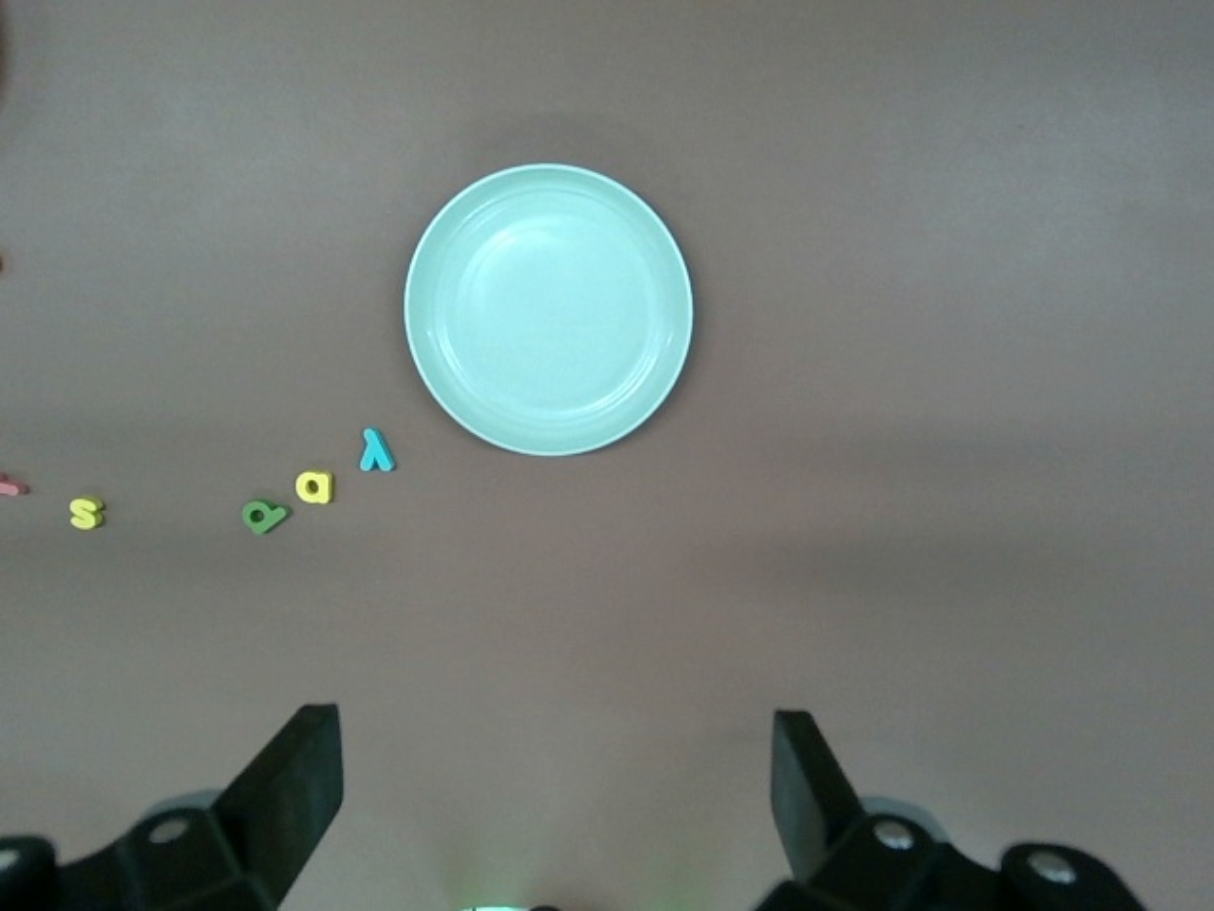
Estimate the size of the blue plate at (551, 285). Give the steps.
Actual span ≈ 19.7 cm
Opposite edges: (548, 166), (548, 454)
Apparent span = 454 - 166 = 288 px
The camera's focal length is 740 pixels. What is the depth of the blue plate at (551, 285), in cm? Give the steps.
Distance from the camera = focal length · actual span / apparent span = 740 · 19.7 / 288 = 50.6 cm
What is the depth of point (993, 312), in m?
0.525
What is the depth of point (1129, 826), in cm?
63.0
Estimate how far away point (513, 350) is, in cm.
53.1
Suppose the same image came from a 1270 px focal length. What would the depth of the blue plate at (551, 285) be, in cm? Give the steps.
Distance from the camera = focal length · actual span / apparent span = 1270 · 19.7 / 288 = 86.9 cm
